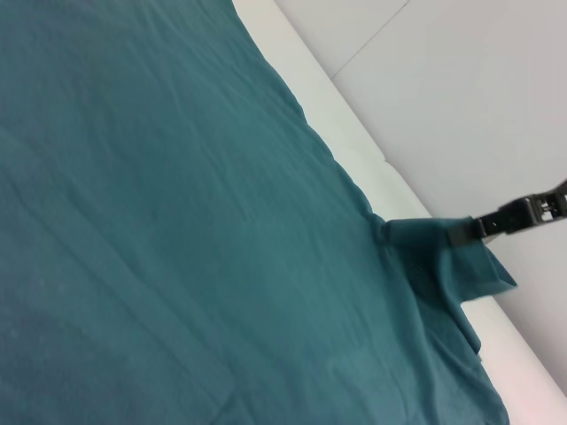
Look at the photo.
Quick one: depth of the shirt at (178,222)? Measure in cm.

32.5

Between the spot at pixel (35,33) and the spot at pixel (562,378), which is at greater depth?

spot at pixel (562,378)

What distance is the spot at pixel (112,389) from the camera at? Measure in cm.

21.7

Roughly how far is the shirt at (178,222) from the spot at pixel (72,288) in the actual scene? Measure in cm.

9.8

Need depth of the spot at pixel (378,68) from the camera. Measure in cm.

89.4

i need the depth for the spot at pixel (529,312)
Measure in cm.

77.0

Is the spot at pixel (258,255) nearer than 20 cm to the camera or not?

no

Estimate the camera's range to the spot at pixel (72,288). Measure in cm.

23.5

